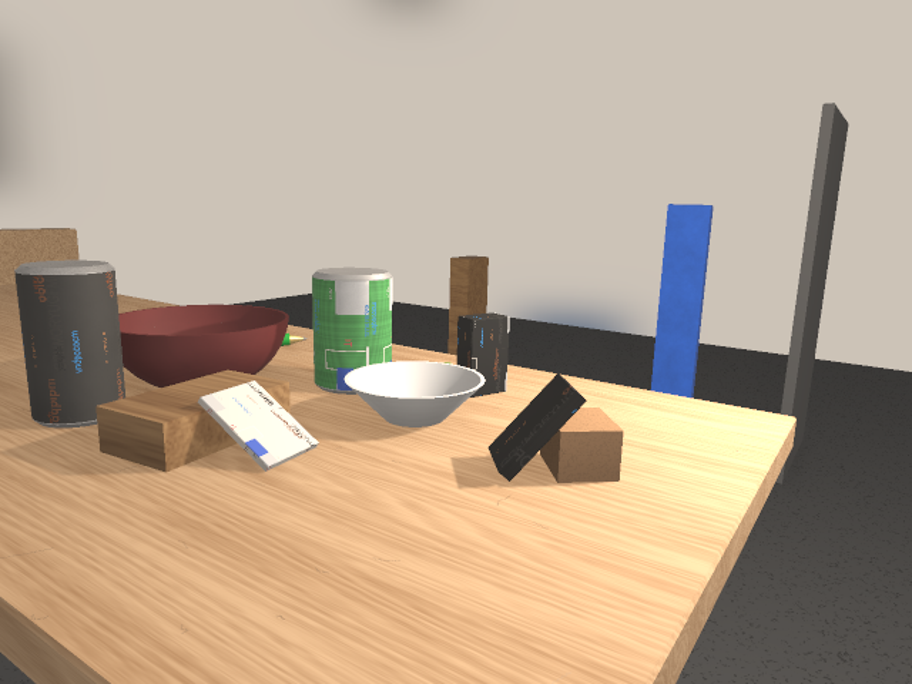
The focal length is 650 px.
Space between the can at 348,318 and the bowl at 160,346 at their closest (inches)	1.0
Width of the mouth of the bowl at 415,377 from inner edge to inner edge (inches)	4.3
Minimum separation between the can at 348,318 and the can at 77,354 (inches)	6.3
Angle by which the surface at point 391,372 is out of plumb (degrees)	43
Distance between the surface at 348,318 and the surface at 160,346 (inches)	6.2
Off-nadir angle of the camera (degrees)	78
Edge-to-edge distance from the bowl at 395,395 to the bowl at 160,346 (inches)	3.6
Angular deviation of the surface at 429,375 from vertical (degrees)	44
